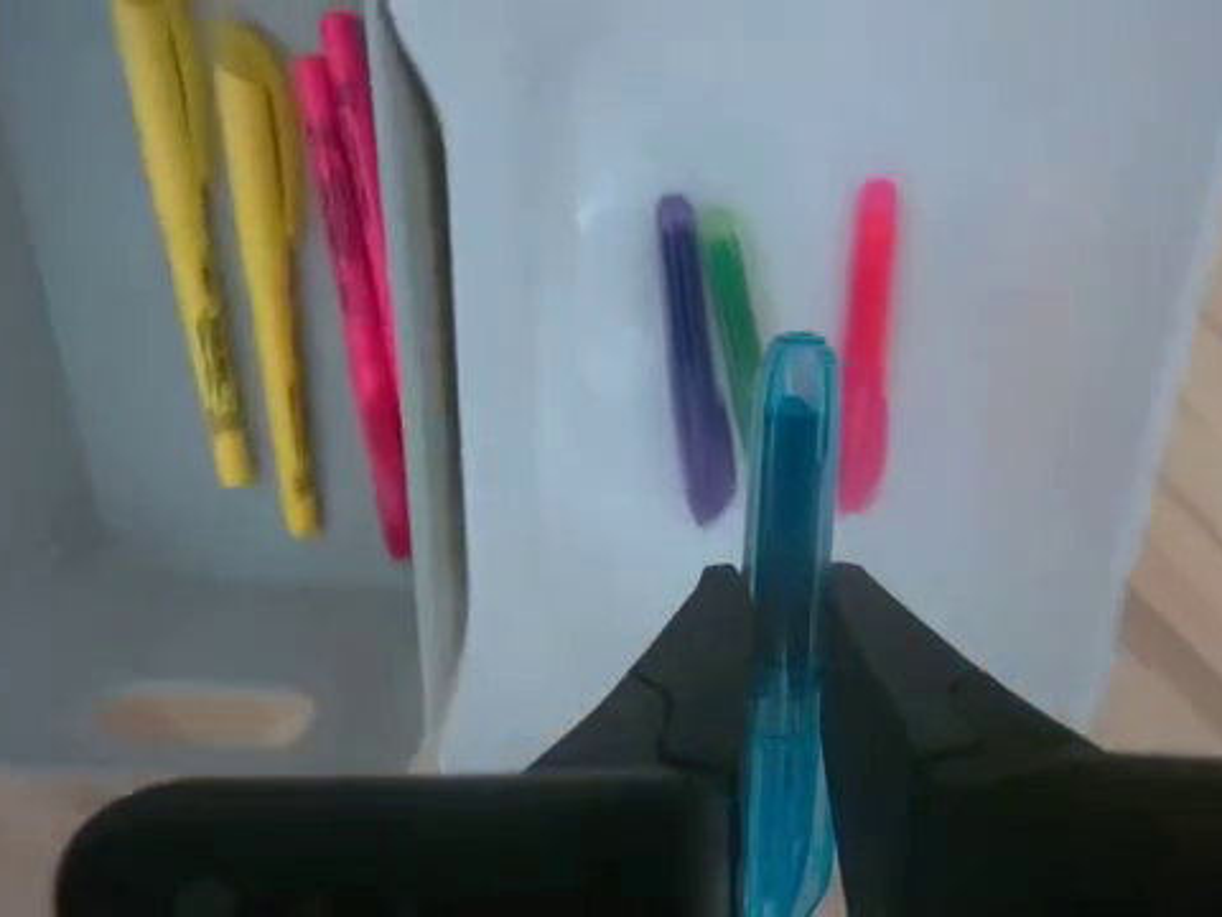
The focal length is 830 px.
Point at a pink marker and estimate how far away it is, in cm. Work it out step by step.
Pixel: (314, 90)
Opposite edges: (311, 58), (407, 553)
Apparent span = √((407 − 311)² + (553 − 58)²) = 504 px
True span ≈ 13.4 cm
Distance from the camera = focal length × true span / apparent span = 830 × 13.4 / 504 = 22.1 cm
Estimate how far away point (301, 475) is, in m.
0.237
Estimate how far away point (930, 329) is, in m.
0.221
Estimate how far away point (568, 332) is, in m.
0.225
